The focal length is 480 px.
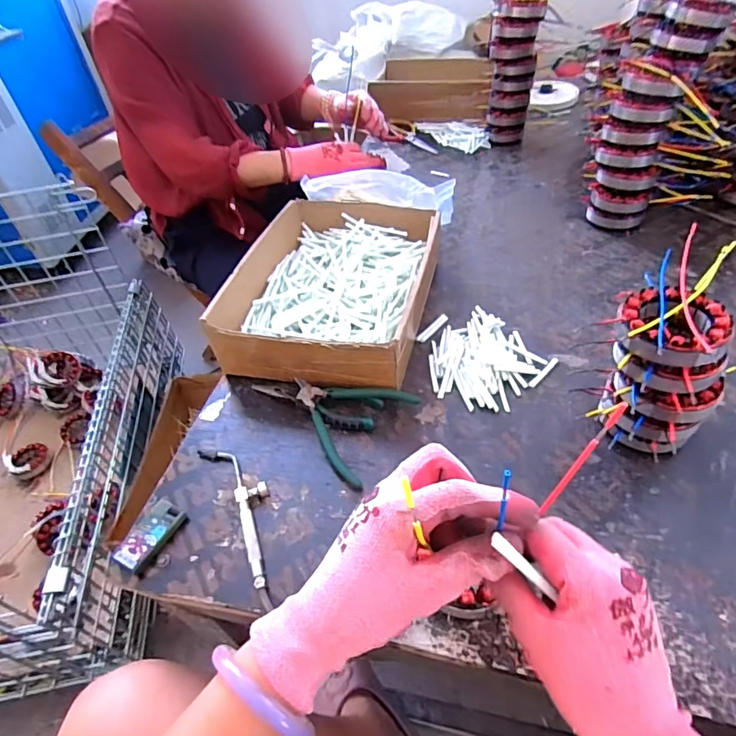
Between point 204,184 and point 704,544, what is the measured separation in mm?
964

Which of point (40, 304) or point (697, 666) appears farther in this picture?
point (40, 304)

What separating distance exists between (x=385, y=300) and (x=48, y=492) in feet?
2.948

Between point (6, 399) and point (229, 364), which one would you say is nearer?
point (229, 364)

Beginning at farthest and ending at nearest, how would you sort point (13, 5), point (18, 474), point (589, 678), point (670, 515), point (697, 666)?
point (13, 5)
point (18, 474)
point (670, 515)
point (697, 666)
point (589, 678)

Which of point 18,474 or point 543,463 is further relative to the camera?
point 18,474

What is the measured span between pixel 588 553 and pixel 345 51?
160.2 cm

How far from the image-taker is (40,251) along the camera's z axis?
1.068 metres

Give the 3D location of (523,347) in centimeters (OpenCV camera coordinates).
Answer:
(19.9, -2.6, 61.4)

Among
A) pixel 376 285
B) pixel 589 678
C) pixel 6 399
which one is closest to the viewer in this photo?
pixel 589 678

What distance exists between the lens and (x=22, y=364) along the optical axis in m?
1.224

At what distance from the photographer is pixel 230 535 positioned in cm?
46.7

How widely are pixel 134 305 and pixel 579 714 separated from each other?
3.614ft

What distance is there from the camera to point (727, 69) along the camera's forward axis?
2.614ft

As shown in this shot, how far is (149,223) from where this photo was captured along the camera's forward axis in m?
1.075

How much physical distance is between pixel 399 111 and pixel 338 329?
0.785 meters

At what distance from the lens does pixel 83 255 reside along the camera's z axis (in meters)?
1.086

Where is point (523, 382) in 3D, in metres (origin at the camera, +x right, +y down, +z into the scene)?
(0.185, 0.018, 0.570)

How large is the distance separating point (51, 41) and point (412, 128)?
4.503 feet

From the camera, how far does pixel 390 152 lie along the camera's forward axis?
1.061 metres

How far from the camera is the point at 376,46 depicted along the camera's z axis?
1.352 meters

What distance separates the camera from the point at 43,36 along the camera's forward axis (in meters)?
1.577

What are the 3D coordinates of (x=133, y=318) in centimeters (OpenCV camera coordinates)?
(-52.2, -11.0, 106.7)
